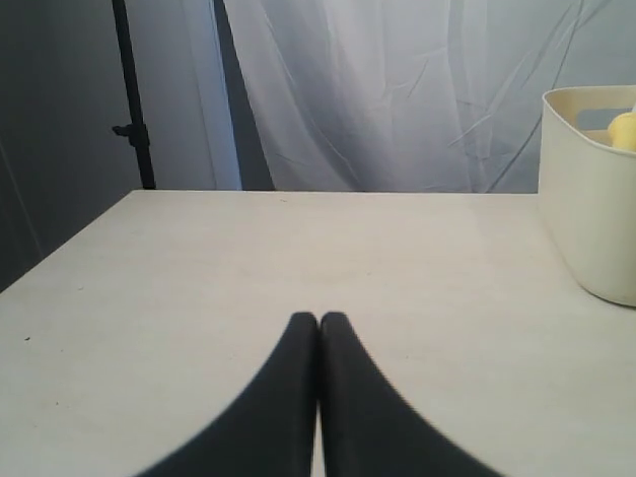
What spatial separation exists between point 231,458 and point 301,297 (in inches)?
16.72

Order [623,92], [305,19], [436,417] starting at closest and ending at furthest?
1. [436,417]
2. [623,92]
3. [305,19]

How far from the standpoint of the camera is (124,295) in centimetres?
51.0

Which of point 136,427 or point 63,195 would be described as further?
point 63,195

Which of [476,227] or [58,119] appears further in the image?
[58,119]

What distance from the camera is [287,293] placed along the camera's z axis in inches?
19.49

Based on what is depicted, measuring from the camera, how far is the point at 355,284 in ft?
1.65

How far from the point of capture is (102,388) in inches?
15.74

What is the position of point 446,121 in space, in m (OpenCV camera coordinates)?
(0.204, -0.186, 0.786)

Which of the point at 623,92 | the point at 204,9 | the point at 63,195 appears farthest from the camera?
the point at 63,195

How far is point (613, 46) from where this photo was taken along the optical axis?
2.224ft

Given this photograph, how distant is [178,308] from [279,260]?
0.397ft

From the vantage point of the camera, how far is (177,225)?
2.106 feet

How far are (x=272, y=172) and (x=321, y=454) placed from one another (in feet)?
3.05

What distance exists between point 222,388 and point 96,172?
0.83 metres

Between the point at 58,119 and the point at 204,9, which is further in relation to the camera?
the point at 58,119

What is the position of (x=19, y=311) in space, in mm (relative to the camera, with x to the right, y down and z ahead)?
(-292, 71, 498)

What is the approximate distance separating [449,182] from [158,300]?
0.53 metres

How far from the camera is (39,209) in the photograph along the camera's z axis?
117.9 centimetres

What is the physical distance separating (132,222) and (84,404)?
1.040 feet

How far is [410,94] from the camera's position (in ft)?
2.57

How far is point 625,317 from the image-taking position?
1.433 ft

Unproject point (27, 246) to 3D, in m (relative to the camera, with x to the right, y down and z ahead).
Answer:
(-0.691, 0.017, 1.201)
